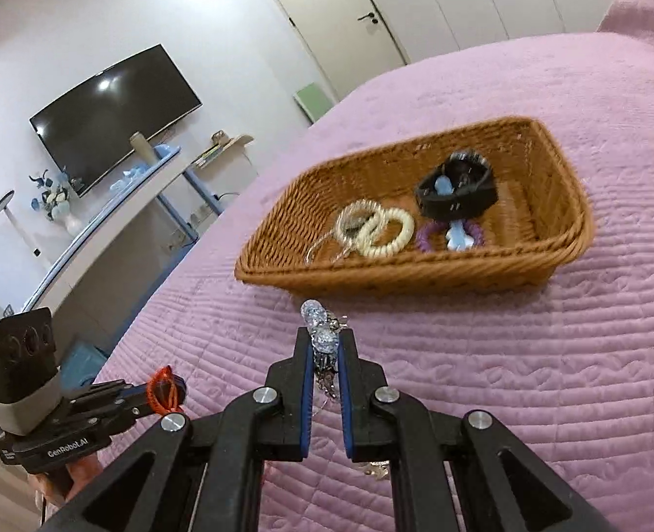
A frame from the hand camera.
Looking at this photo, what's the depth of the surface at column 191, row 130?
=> 165.4 centimeters
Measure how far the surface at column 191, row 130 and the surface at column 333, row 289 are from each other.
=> 187.9 centimeters
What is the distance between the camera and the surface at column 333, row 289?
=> 25.3 centimeters
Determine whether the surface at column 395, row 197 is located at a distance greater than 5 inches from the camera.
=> yes
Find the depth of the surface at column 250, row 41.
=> 189.9 centimeters
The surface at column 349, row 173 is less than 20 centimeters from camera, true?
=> no
